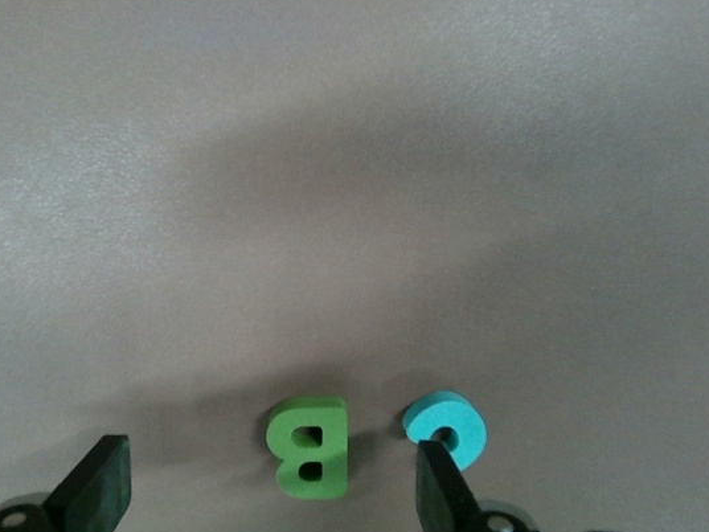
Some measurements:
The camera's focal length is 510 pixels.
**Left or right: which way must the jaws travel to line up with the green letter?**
My answer: right.

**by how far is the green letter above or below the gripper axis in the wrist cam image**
Just 1.4cm up.

